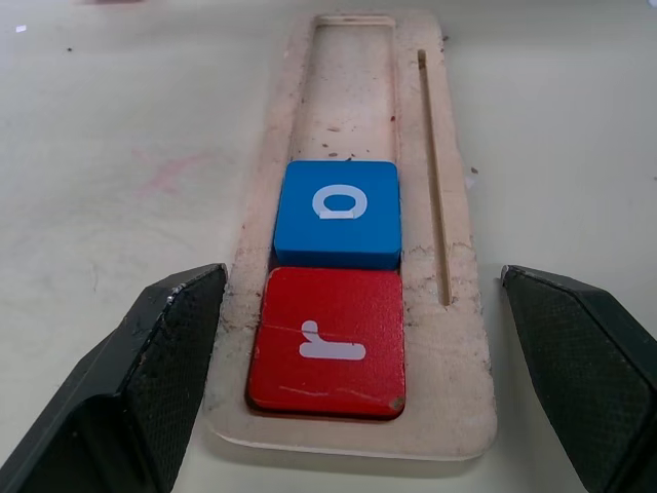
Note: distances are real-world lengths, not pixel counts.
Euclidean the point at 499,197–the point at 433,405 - 6.1 centimetres.
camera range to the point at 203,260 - 10.7 centimetres.
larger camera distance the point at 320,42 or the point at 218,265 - The point at 320,42.
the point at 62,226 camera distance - 11.6 centimetres.
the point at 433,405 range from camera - 7.6 centimetres.
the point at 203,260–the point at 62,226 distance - 4.6 centimetres.
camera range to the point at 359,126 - 12.5 centimetres.
